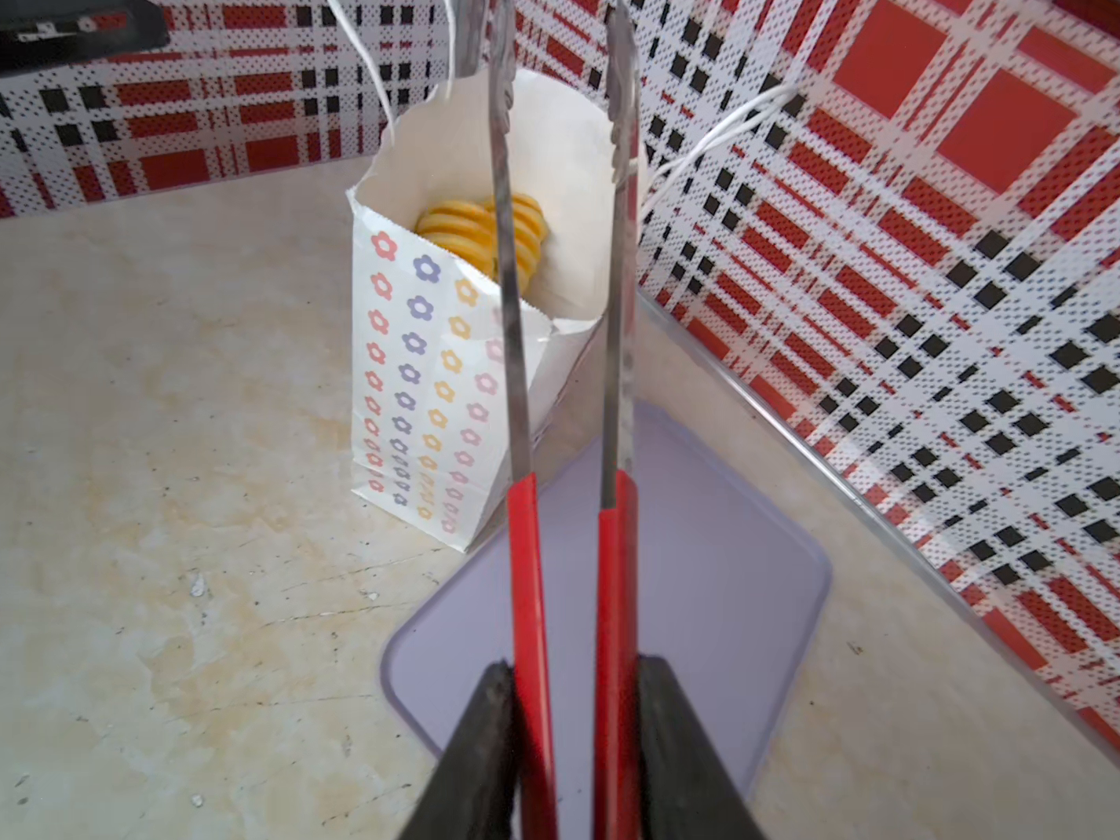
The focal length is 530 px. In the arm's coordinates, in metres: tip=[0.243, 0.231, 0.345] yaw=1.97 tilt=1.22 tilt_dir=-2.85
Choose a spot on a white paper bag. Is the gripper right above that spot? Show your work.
White paper bag: at (427, 330)
Where the gripper would land: (570, 705)
Error right in the picture ≈ -0.049 m
Error up in the picture ≈ 0.193 m
Picture right, in the arm's axes = (cos(yaw), sin(yaw)) = (cos(1.97), sin(1.97)) = (-0.389, 0.921)
Picture up, in the arm's axes = (-sin(yaw), cos(yaw)) = (-0.921, -0.389)
Move = error right * picture right + error up * picture up = -0.049 * (-0.389, 0.921) + 0.193 * (-0.921, -0.389) = (-0.159, -0.120) m
New position = tip + move = (0.243, 0.231) + (-0.159, -0.120) = (0.084, 0.111) m
Length of the move = sqrt((-0.159)^2 + (-0.120)^2) = 0.199 m
Lined up (within 0.02 m)? 0.199 >= 0.02, so no
